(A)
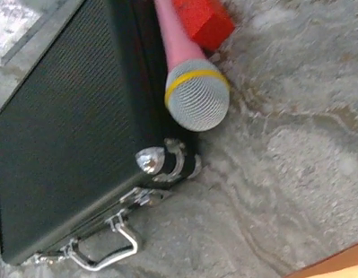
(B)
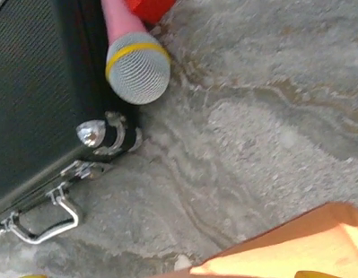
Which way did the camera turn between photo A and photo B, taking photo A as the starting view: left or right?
Right.
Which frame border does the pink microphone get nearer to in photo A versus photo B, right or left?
Right.
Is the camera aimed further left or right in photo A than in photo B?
Left.
